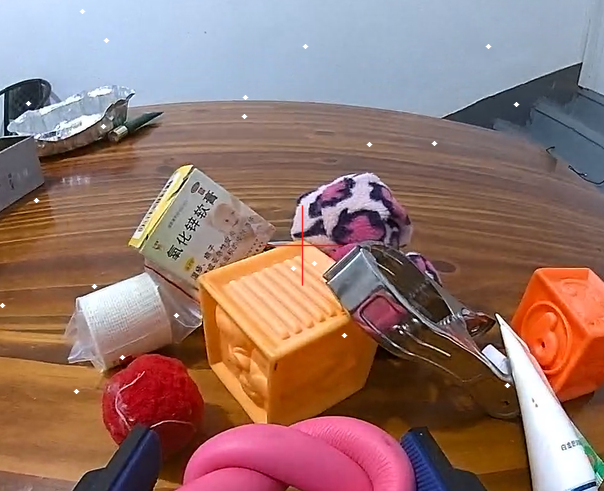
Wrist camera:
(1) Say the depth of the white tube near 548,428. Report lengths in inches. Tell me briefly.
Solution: Maybe 4.8 in.
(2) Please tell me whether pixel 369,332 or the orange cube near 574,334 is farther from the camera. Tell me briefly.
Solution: The farther one is the orange cube near 574,334.
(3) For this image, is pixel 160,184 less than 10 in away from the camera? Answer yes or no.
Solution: No.
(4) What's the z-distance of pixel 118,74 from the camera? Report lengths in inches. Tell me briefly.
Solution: 66.1 in.
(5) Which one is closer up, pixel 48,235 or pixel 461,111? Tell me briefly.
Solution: Pixel 48,235 is in front.
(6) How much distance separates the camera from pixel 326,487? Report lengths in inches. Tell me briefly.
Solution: Its depth is about 3.4 in.
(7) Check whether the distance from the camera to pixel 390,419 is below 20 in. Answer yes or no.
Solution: Yes.
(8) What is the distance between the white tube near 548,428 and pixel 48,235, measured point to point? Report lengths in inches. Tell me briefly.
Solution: It's about 13.8 in.
